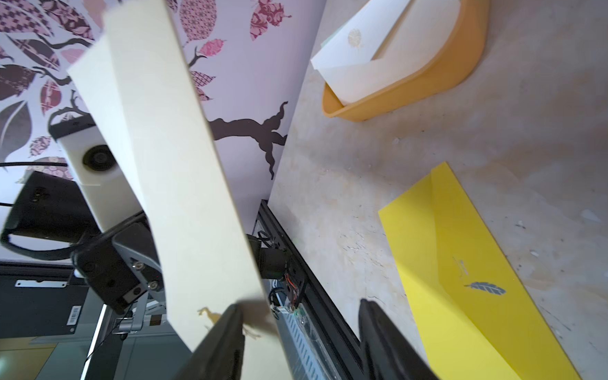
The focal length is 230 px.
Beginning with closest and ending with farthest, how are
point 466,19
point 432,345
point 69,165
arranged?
point 69,165 < point 466,19 < point 432,345

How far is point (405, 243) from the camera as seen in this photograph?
0.29 metres

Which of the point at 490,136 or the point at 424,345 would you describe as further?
the point at 424,345

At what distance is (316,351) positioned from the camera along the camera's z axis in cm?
39.5

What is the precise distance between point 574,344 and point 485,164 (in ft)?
0.46

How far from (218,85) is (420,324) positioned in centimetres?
70.8

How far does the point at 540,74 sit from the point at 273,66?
0.66m

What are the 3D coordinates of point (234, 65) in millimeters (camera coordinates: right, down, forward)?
(-209, -345, 677)

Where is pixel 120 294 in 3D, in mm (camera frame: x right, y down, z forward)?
(-155, 82, 196)

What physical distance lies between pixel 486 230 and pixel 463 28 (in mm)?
180

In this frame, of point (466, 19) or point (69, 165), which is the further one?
point (466, 19)

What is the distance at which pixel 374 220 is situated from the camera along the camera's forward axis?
13.53 inches

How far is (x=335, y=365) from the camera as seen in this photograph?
1.162ft

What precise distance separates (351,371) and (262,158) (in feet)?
1.99

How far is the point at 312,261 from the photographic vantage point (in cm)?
46.8

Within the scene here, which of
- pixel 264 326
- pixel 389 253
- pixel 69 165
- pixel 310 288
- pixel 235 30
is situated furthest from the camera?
pixel 235 30

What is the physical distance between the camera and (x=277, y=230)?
646 mm

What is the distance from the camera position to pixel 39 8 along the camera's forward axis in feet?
1.60

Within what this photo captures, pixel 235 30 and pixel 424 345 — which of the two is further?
pixel 235 30

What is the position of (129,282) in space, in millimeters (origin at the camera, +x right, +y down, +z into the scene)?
(-149, 73, 198)

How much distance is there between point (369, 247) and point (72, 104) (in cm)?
75.5

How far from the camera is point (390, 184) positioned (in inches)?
13.02

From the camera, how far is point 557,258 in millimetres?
178
